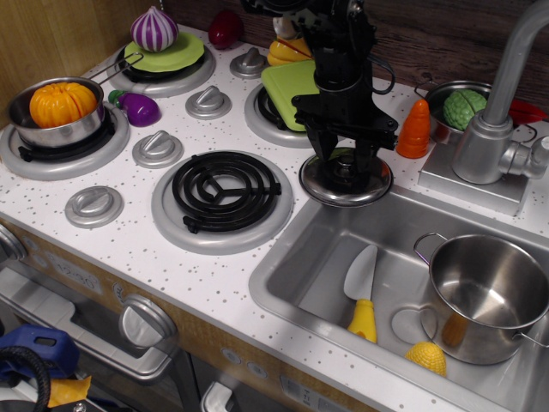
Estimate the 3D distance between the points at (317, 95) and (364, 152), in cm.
6.9
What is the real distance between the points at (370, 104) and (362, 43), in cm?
7.6
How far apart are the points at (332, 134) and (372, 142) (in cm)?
6.5
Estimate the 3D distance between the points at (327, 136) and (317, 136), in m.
0.02
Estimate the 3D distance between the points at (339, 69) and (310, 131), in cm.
9.0
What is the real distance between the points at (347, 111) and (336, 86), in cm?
3.1
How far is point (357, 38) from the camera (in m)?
0.38
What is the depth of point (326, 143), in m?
0.51
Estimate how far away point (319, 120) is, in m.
0.49
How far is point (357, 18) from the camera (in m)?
0.37
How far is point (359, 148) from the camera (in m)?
0.47
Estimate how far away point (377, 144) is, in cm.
46.8
